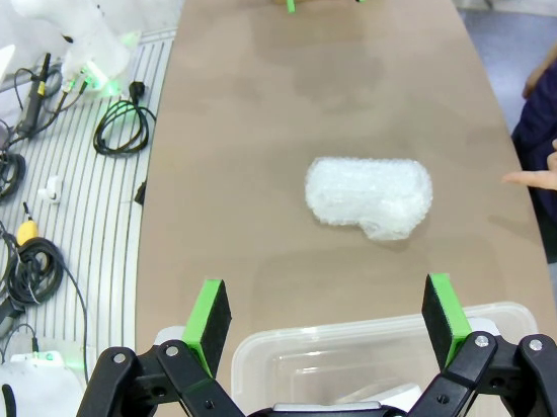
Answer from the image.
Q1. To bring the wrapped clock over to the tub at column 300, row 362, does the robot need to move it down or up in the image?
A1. down

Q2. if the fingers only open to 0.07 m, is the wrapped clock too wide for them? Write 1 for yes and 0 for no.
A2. 1

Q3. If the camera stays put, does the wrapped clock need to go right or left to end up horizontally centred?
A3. left

